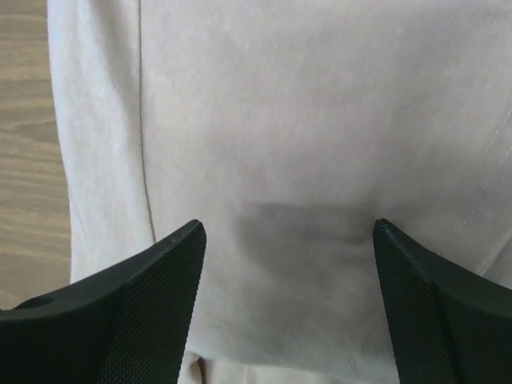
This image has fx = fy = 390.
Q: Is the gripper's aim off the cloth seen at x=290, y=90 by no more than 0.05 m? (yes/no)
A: Yes.
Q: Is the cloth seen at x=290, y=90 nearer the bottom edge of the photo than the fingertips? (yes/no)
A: No.
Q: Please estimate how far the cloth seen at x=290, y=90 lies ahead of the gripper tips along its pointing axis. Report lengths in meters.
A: Approximately 0.047 m.
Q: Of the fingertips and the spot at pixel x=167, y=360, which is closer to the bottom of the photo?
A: The spot at pixel x=167, y=360.
